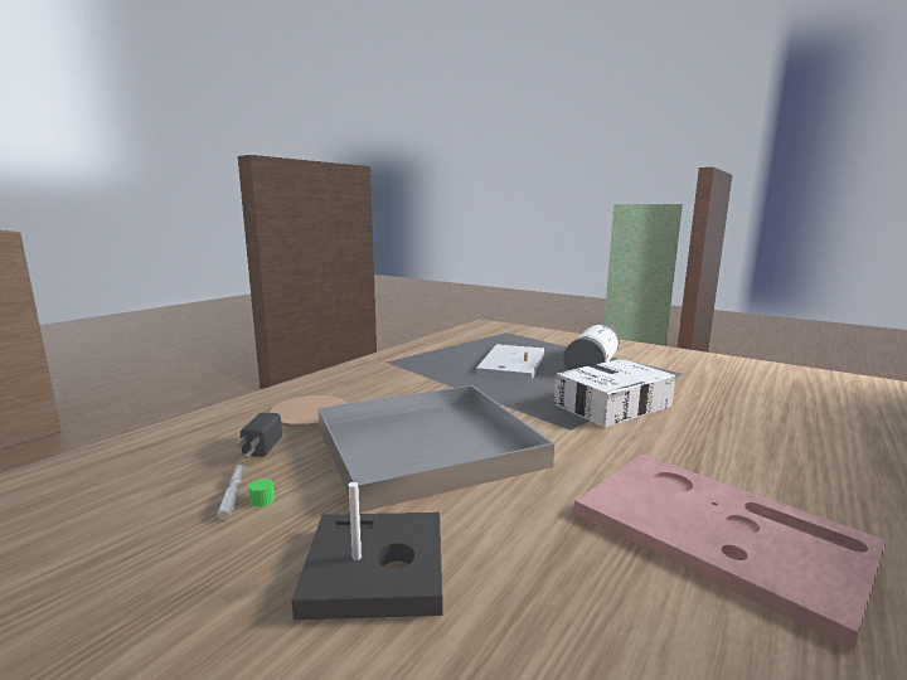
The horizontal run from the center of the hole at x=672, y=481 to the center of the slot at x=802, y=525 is 3.6 in.
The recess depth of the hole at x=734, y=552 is 0.3 in.
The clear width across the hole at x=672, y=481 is 1.3 in.
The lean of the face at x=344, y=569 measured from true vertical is 90°.
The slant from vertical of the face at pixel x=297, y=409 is 90°.
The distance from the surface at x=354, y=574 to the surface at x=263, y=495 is 5.2 in.
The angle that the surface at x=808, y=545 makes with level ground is 0°.
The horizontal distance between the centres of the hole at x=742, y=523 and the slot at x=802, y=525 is 1.7 in.
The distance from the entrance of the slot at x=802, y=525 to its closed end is 0.3 in.
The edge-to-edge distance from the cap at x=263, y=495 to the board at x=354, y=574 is 2.5 in.
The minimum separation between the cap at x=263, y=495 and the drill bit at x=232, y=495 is 0.4 in.
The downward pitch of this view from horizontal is 15°.
